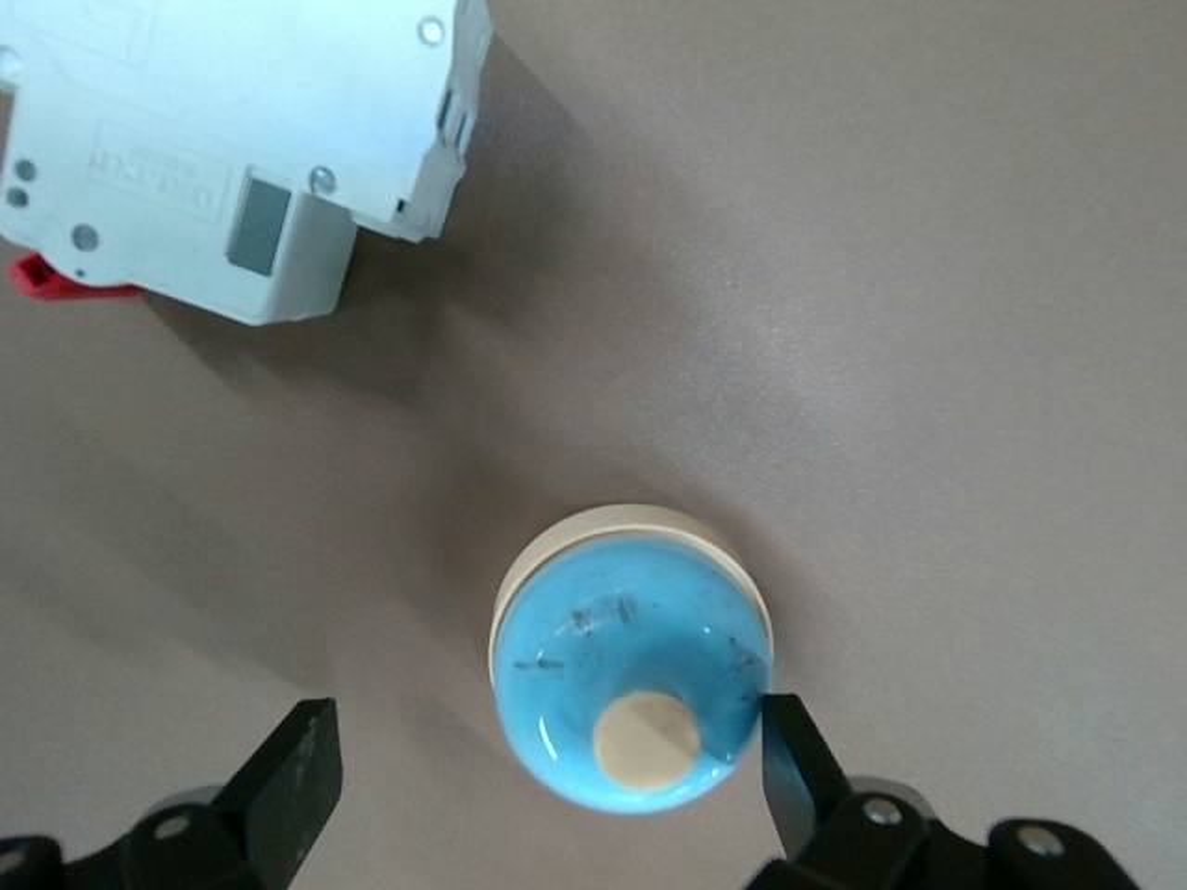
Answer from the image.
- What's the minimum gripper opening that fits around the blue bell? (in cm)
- Somewhere near 5.7 cm.
